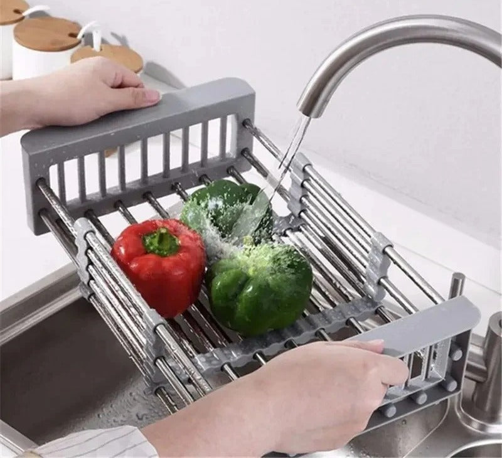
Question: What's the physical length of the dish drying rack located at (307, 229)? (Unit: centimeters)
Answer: 44

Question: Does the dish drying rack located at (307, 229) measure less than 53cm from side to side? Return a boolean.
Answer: true

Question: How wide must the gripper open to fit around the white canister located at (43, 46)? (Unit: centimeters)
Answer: 9

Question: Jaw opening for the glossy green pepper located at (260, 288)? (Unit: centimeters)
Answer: 9

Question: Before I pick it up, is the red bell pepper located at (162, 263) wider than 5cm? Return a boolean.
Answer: true

